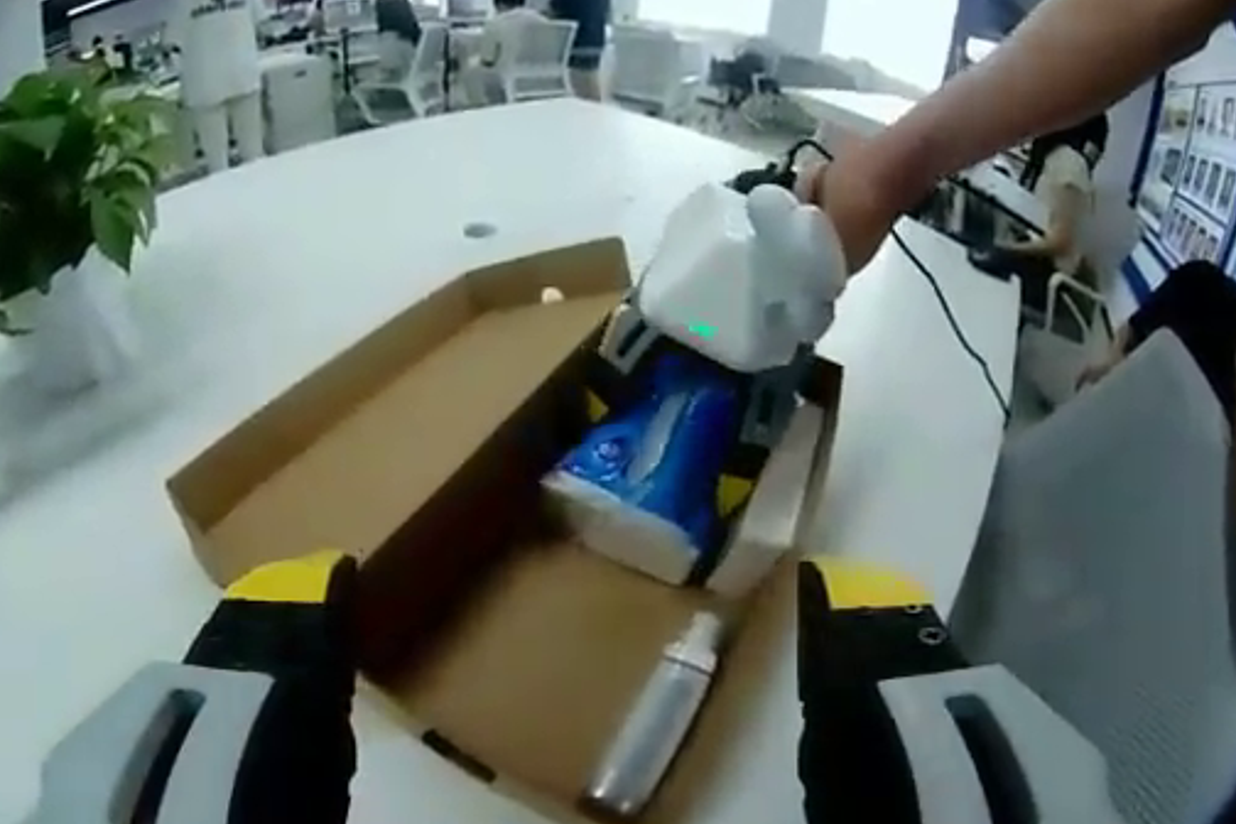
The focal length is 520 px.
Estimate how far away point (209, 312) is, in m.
0.455
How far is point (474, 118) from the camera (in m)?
1.060
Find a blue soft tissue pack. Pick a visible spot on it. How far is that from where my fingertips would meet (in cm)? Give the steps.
Where the fingertips would meet: at (554, 546), depth ≈ 12.4 cm
Blue soft tissue pack: at (631, 489), depth ≈ 26.2 cm
Forward = object depth − fingertip depth = 26.2 − 12.4 = 13.8 cm
Right of the fingertips ≈ 3.7 cm
Down from the fingertips ≈ 2.4 cm
Total distance = √(forward² + right² + down²) = √(13.8² + 3.7² + 2.4²) = 14.5 cm
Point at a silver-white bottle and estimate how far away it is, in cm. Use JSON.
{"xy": [643, 751], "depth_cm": 17.4}
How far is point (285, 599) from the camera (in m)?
0.081
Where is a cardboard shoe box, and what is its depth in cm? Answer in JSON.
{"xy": [511, 646], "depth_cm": 23.8}
